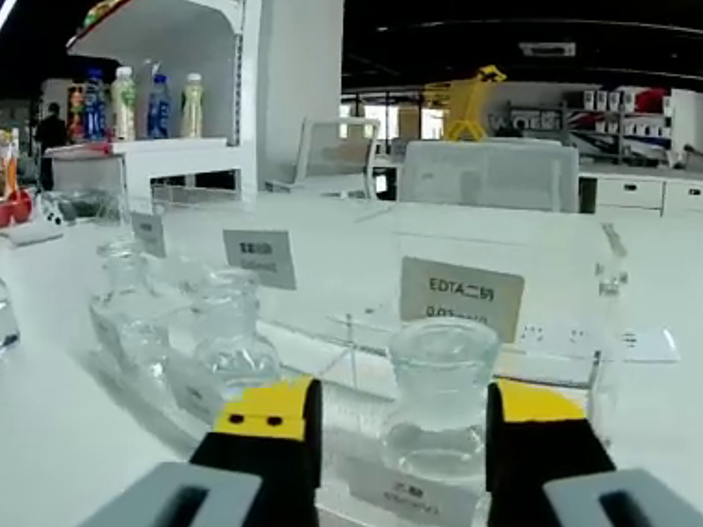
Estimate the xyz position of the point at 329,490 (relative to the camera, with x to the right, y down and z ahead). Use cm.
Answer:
(-1.3, 10.3, 15.5)

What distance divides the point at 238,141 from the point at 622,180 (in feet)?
6.174

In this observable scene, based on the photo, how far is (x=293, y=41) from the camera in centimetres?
271.2

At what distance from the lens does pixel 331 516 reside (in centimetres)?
15.1

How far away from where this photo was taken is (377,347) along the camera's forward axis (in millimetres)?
160

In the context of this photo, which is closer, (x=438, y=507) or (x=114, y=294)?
(x=438, y=507)

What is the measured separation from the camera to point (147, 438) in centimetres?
19.3

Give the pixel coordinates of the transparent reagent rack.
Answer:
(355, 346)

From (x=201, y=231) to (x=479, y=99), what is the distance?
2.305 meters

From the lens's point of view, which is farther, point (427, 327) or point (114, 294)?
point (114, 294)

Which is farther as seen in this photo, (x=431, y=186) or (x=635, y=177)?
(x=635, y=177)

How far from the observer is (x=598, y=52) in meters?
4.126

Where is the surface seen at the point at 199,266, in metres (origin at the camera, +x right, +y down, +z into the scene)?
(-0.089, 0.004, 0.219)

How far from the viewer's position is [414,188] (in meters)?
0.982

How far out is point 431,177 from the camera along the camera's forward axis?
0.968 meters

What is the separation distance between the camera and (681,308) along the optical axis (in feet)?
0.960

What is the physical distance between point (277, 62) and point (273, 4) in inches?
17.99

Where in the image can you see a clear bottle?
[440, 399]

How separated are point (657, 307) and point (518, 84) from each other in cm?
585.5
